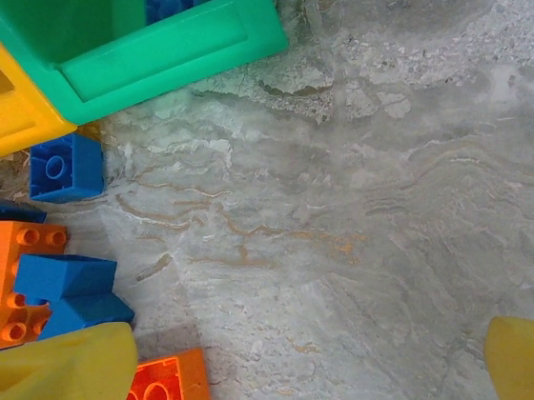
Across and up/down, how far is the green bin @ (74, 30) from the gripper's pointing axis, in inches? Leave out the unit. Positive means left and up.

4.9, 2.7

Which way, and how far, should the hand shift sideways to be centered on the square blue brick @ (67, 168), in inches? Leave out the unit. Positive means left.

5.1

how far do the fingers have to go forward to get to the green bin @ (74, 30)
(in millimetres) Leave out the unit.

149

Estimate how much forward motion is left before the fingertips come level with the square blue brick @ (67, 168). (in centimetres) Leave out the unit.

11.9

